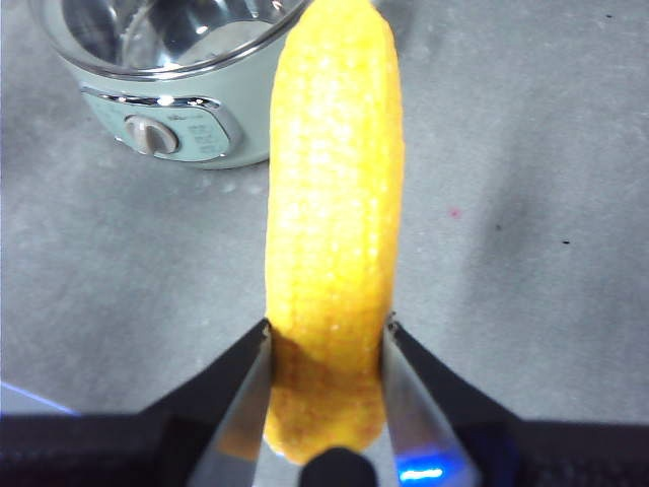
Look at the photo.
### Range to point (x=242, y=320)?
(A) 788mm
(B) 374mm
B

### Range to point (x=152, y=110)?
(A) 534mm
(B) 319mm
B

### Range to the pot at (x=173, y=113)?
(A) 320mm
(B) 212mm
A

### Range to point (x=51, y=248)?
(A) 1176mm
(B) 414mm
(C) 698mm
B

### Range to point (x=234, y=346)?
(A) 109mm
(B) 65mm
(C) 306mm
(D) 183mm
A

### Range to point (x=487, y=354)?
(A) 138mm
(B) 218mm
(C) 344mm
C

### depth from camera for point (x=402, y=259)
(A) 378mm
(B) 596mm
(C) 239mm
A

